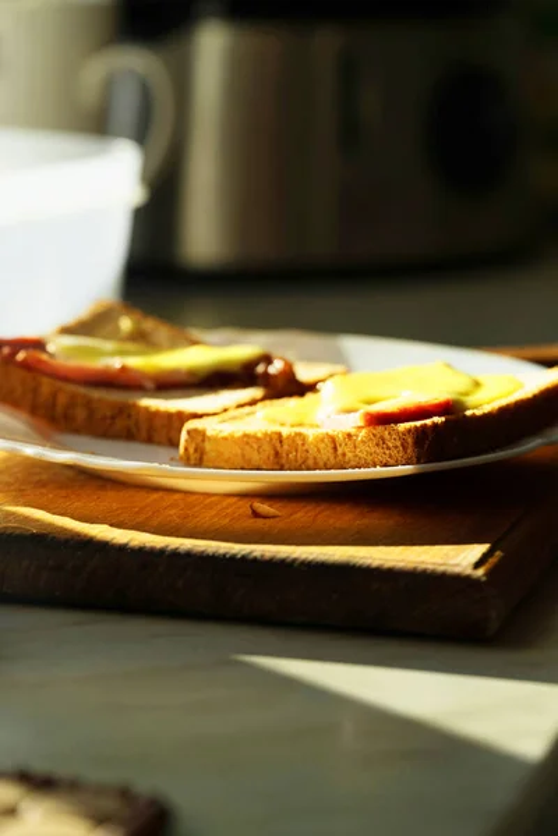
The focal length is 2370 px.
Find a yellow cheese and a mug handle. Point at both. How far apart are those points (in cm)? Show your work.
Yellow cheese: pixel (389, 390), depth: about 66.2 cm
Mug handle: pixel (156, 91), depth: about 134.8 cm
Gap in the image plane: about 20.5 cm
Depth gap = 134.8 - 66.2 = 68.6 cm
Distance = sqrt(gap in the image plane^2 + depth gap^2) = sqrt(20.5^2 + 68.6^2) = 71.6 cm
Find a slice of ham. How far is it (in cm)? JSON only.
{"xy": [391, 413], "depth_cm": 64.1}
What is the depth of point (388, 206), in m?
1.440
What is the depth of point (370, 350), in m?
0.767
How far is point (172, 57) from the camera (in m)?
1.400
